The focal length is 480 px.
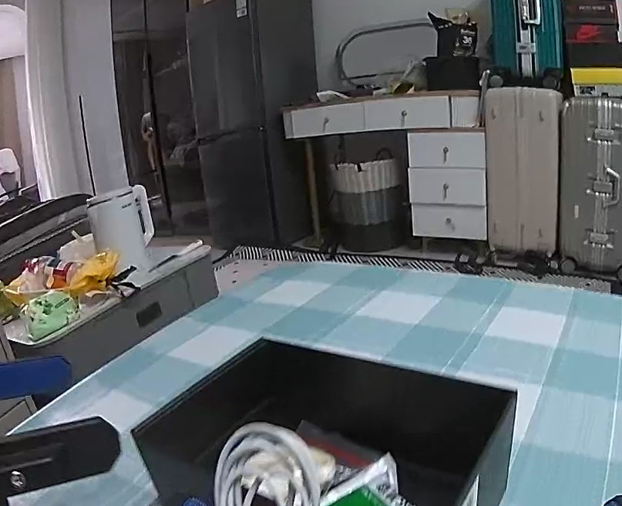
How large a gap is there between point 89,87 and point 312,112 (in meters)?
1.94

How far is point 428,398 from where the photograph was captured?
24.5cm

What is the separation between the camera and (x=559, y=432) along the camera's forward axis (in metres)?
0.27

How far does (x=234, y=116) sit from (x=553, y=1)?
5.226ft

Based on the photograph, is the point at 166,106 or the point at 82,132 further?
the point at 82,132

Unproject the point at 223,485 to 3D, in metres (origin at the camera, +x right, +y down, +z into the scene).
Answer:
(-0.036, 0.085, 0.162)

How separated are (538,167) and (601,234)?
357mm

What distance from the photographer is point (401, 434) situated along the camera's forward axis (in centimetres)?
26.3

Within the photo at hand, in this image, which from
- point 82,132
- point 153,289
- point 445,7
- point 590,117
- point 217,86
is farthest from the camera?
point 82,132

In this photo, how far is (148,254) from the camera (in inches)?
49.02

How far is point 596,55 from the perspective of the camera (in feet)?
5.00

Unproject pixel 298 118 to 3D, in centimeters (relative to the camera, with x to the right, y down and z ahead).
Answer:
(-7.8, -65.6, 224.5)

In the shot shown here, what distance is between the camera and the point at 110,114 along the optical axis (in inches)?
118.22

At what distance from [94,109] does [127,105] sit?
367 millimetres

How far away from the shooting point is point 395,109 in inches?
77.06

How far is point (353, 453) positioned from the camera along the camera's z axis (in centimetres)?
27.3

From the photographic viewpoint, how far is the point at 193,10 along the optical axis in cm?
233.7

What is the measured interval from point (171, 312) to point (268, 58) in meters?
1.61

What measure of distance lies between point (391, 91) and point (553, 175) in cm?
77.0

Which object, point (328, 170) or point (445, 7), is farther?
point (328, 170)

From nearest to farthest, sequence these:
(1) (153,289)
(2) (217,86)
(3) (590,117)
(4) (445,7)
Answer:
(1) (153,289) < (3) (590,117) < (4) (445,7) < (2) (217,86)

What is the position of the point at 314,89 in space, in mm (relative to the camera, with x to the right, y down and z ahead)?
(-11, -927, 2578)

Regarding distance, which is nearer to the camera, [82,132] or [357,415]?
[357,415]
